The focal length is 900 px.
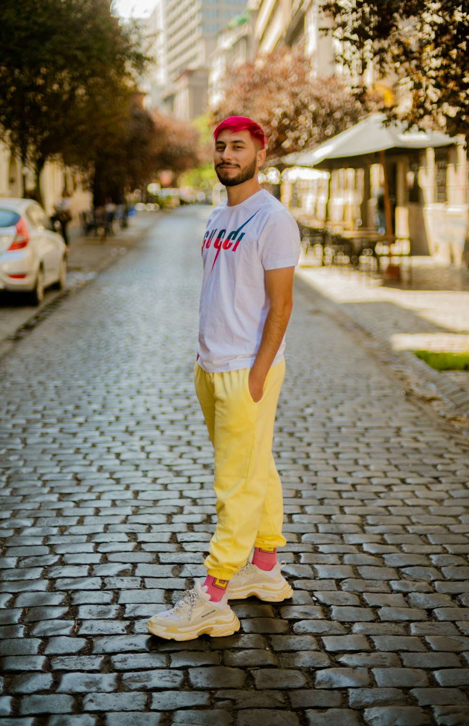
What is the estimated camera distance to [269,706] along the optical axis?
115 inches

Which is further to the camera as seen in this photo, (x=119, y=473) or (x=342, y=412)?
(x=342, y=412)

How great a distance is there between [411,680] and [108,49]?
17.0 metres

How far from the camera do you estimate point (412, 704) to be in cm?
296

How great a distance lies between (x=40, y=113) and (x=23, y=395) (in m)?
11.7

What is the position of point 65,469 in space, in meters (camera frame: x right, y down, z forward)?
(-1.08, 0.68, 5.74)

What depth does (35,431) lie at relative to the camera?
6.73 meters

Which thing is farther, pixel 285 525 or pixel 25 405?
pixel 25 405

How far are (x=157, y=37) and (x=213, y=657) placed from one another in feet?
61.6

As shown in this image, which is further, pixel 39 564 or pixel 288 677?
pixel 39 564

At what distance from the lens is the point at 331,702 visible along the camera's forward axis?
117 inches

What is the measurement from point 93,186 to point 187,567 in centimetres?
3140

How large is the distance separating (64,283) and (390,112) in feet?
31.9

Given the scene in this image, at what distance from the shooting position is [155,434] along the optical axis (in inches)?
264

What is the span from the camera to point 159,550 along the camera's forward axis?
4.36 meters

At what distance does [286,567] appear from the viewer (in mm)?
4180

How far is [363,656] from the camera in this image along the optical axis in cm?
329

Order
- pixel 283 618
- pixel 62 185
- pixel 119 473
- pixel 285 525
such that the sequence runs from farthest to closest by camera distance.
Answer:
pixel 62 185 > pixel 119 473 > pixel 285 525 > pixel 283 618

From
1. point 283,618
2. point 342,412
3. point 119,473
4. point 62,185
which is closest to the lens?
point 283,618

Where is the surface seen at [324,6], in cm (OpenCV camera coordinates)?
(71, -279, 702)

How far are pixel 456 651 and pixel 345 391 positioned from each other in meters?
5.05

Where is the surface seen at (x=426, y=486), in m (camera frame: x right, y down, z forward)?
(1.17, 0.75, 5.46)

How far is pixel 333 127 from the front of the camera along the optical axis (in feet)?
98.3
